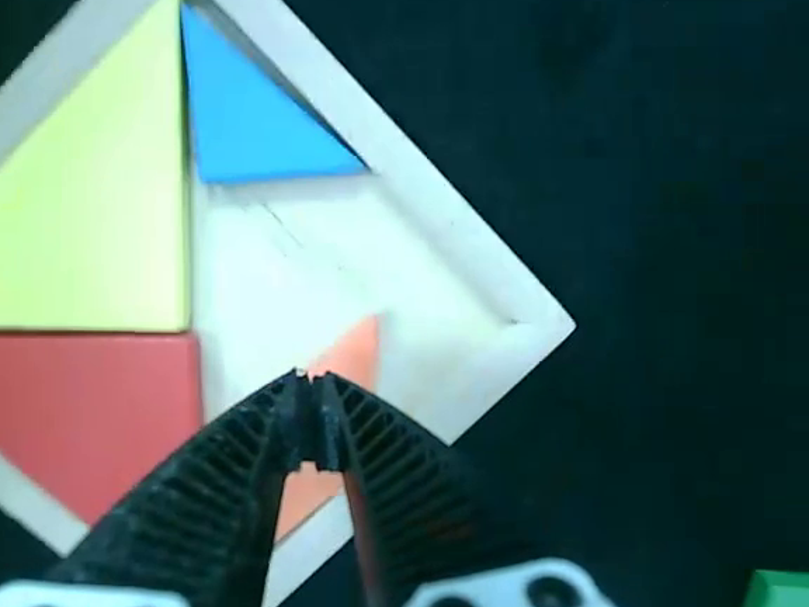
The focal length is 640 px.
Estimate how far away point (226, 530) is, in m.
0.088
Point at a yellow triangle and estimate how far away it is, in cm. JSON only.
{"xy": [68, 242], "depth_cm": 14.1}
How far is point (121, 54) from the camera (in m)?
0.136
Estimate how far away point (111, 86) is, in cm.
13.7
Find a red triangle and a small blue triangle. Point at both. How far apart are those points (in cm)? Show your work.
Red triangle: pixel (86, 410), depth ~ 14.7 cm
Small blue triangle: pixel (254, 134), depth ~ 13.8 cm
Difference across the image ~ 7.3 cm
Depth difference = 14.7 - 13.8 = 0.9 cm
Distance = sqrt(difference across the image**2 + depth difference**2) = sqrt(7.3**2 + 0.9**2) = 7.4 cm
